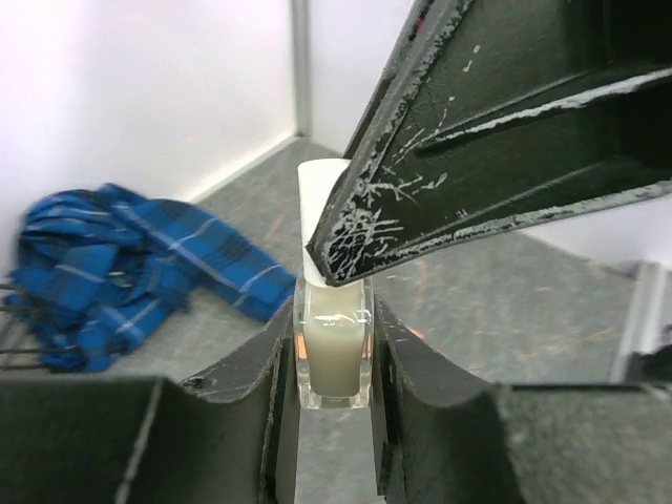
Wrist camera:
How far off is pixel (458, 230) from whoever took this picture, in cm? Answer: 8.8 centimeters
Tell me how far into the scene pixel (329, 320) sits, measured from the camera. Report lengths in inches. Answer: 4.1 inches
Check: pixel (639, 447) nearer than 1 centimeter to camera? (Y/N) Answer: N
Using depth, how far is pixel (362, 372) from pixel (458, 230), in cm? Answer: 4.5 centimeters
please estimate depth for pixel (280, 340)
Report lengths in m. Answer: 0.102 meters
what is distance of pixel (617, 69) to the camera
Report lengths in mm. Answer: 71 millimeters
